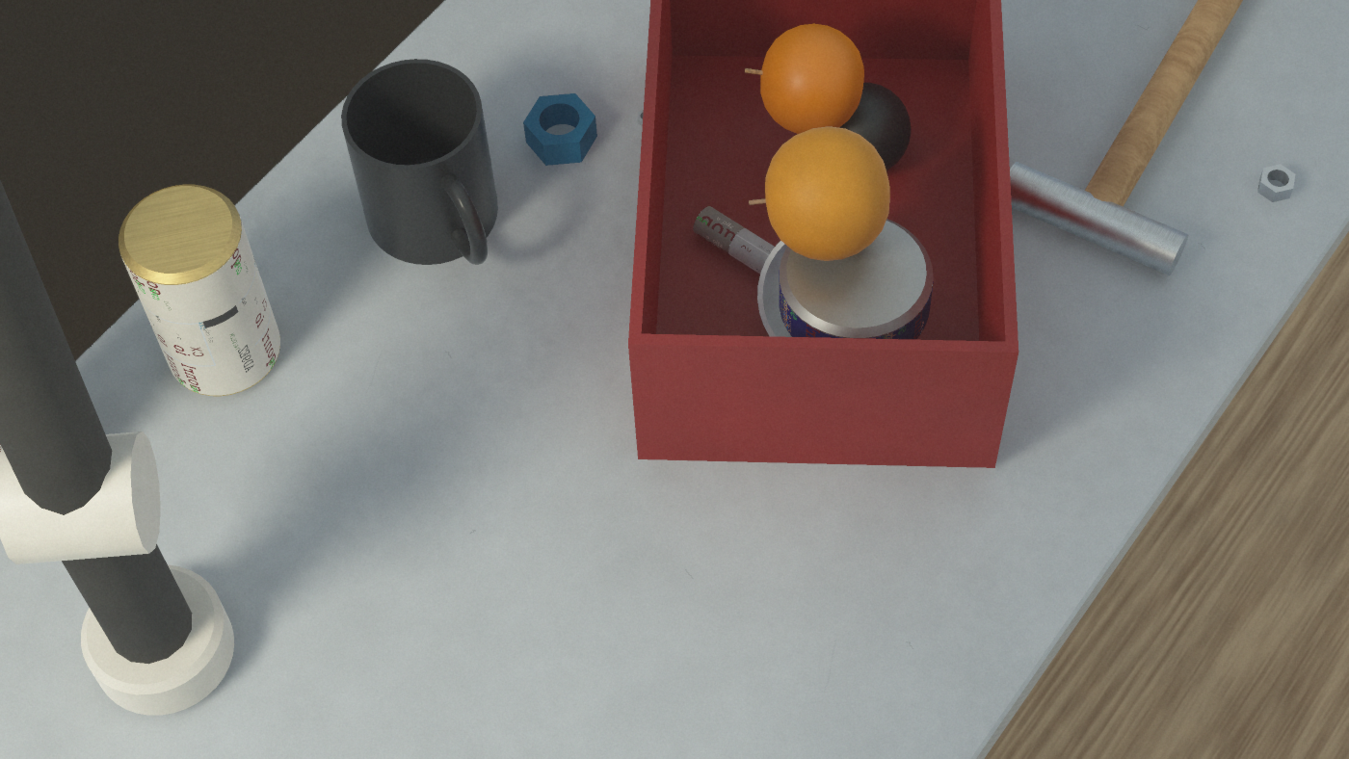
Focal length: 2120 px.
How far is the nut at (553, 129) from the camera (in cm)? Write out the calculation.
Actual size ≈ 4.4 cm
Edges: (524, 132), (596, 126)
Size in the image = √((596 − 524)² + (132 − 126)²) = 72 px
Distance = focal length × actual size / size in the image = 2120 × 4.4 / 72 = 129.6 cm
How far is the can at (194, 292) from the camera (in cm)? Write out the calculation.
Actual size ≈ 6.4 cm
Edges: (147, 313), (256, 266)
Size in the image = √((256 − 147)² + (313 − 266)²) = 119 px
Distance = focal length × actual size / size in the image = 2120 × 6.4 / 119 = 114.0 cm
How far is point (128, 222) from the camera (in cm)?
113.9
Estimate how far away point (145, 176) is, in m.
1.736
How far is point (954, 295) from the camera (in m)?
1.243
